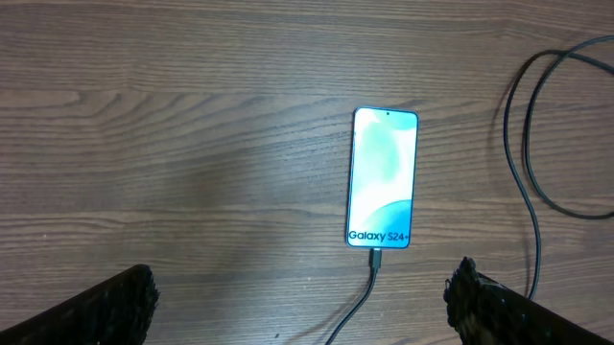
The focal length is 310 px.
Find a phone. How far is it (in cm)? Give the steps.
Location: (385, 143)
Opposite edges: (377, 247), (387, 109)
Apparent span = sqrt((387 - 377)**2 + (247 - 109)**2) = 138 px
Real span ~ 15.6 cm
Distance from the camera = focal length * real span / apparent span = 310 * 15.6 / 138 = 35.0 cm
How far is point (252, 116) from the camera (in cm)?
33.9
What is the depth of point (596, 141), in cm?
40.4
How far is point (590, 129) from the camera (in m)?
0.403
